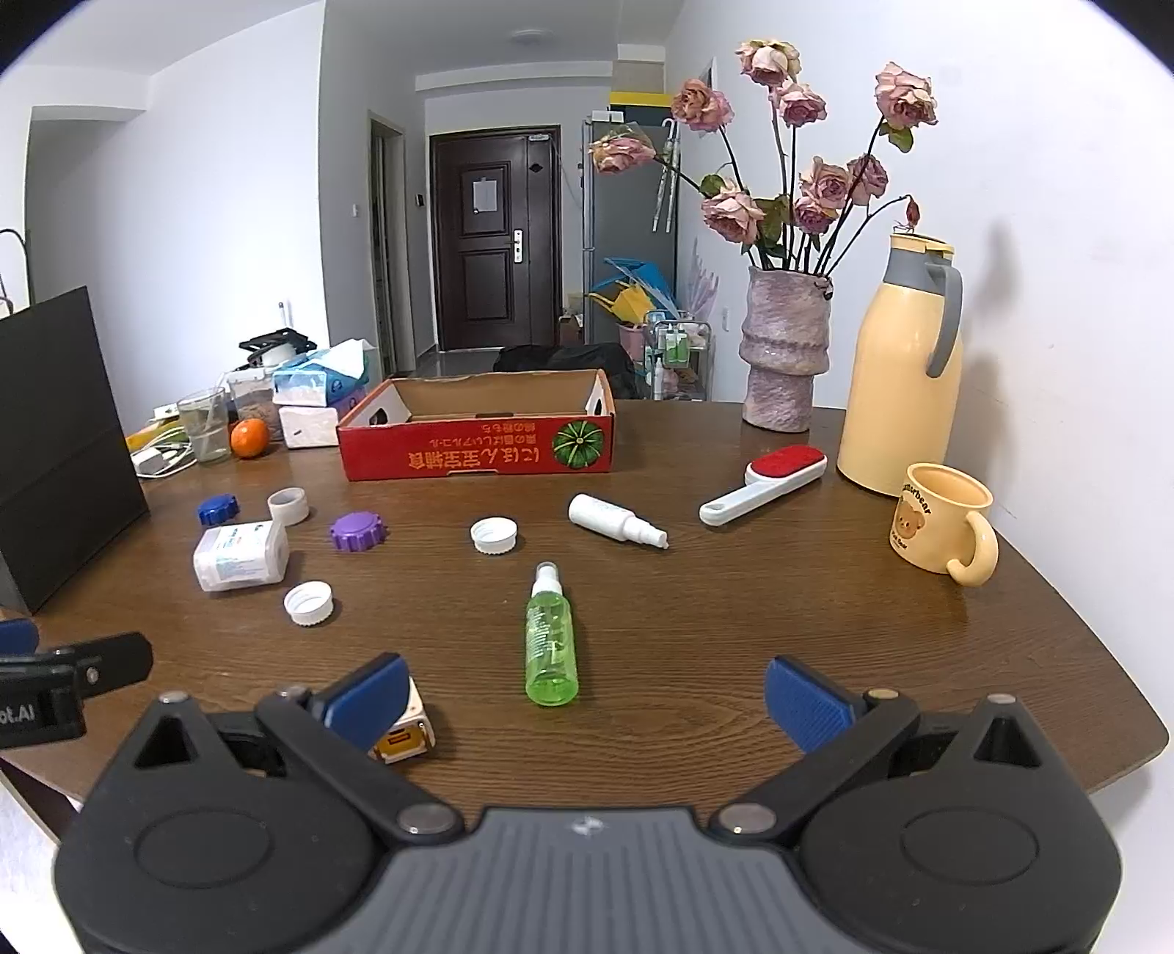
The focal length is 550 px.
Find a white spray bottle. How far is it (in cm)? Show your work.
Position in the image: (615, 519)
Opposite edges: (569, 504), (668, 543)
Span in pixels = √((668 - 569)² + (543 - 504)²) = 106 px
True span ≈ 10.2 cm
Distance = focal length × true span / span in pixels = 550 × 10.2 / 106 = 52.9 cm
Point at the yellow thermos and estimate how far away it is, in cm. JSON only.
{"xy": [903, 375], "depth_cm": 52.7}
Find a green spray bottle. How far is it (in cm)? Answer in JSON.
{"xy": [551, 643], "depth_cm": 34.2}
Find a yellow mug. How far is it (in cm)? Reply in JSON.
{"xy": [943, 525], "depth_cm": 43.0}
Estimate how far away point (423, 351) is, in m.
4.584
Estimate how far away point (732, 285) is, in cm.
191.0
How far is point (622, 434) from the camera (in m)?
0.757
